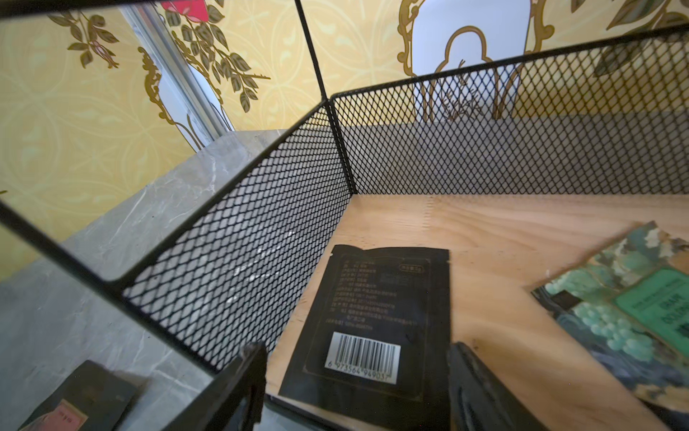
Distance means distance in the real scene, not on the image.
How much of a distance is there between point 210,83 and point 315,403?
58.8cm

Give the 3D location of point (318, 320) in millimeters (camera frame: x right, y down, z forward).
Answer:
(-19, 56, 139)

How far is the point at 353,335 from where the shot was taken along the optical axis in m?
0.13

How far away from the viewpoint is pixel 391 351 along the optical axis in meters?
0.12

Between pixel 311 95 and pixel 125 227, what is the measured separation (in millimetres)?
331

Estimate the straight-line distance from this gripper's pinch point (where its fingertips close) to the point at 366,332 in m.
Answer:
0.03

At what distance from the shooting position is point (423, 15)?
0.28 meters

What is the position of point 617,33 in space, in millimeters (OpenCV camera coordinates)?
(252, -163, 229)

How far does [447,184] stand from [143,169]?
560 mm

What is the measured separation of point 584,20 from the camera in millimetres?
234

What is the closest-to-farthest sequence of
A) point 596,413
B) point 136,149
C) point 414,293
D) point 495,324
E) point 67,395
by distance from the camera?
1. point 596,413
2. point 495,324
3. point 414,293
4. point 67,395
5. point 136,149

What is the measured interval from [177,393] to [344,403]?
109mm

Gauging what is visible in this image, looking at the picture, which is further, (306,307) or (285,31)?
(285,31)

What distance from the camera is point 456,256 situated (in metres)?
0.15

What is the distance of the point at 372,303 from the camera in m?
0.14

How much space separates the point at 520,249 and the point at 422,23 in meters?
0.27

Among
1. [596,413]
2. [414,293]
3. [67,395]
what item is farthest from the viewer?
[67,395]

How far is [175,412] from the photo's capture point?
0.14 m

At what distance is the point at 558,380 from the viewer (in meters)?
0.10

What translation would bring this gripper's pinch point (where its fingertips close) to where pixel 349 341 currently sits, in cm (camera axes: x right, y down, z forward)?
(-0.1, 1.0, 3.1)

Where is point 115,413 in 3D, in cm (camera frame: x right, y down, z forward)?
(-14.0, 10.8, 14.3)

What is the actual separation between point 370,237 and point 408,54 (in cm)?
25.7

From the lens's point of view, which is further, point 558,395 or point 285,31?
point 285,31

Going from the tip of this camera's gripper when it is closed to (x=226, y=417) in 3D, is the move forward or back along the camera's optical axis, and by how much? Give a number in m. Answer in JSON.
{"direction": "back", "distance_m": 0.021}

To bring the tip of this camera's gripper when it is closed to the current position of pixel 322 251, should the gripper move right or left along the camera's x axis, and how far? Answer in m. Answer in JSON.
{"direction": "left", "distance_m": 0.024}

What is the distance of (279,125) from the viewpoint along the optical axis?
1.604 ft
